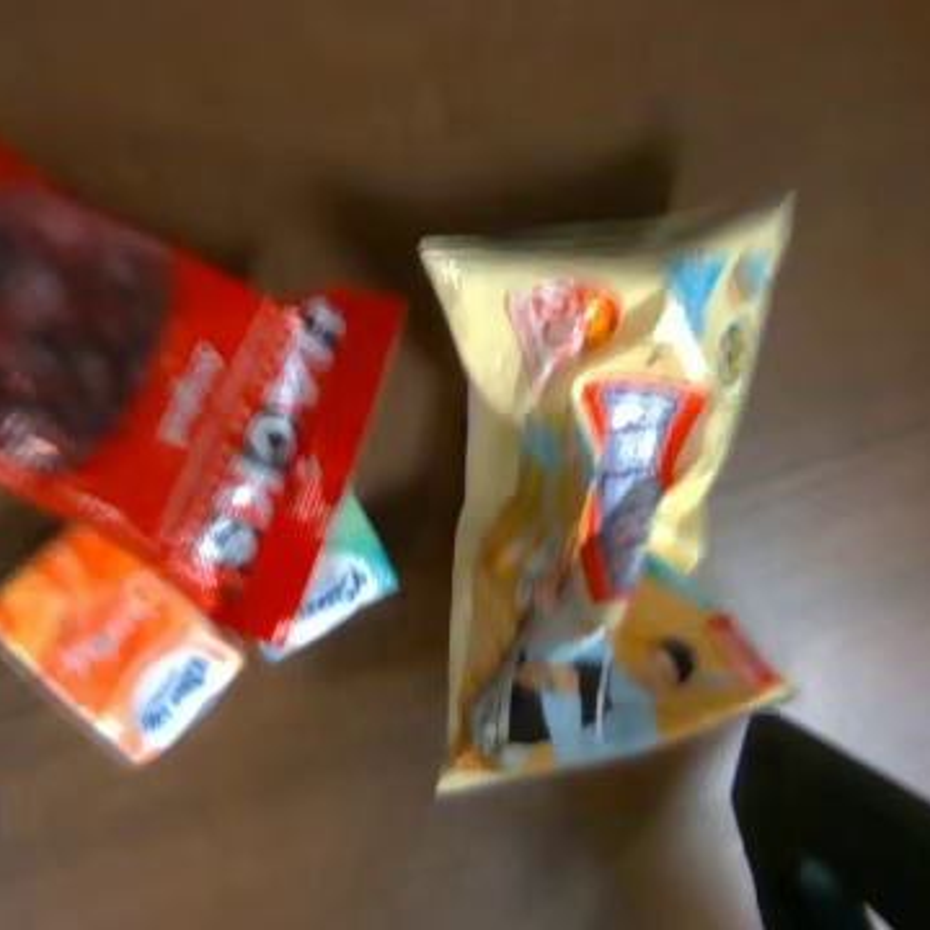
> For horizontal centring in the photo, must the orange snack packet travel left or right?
right
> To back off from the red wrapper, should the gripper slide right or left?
right
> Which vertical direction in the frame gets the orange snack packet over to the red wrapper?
up
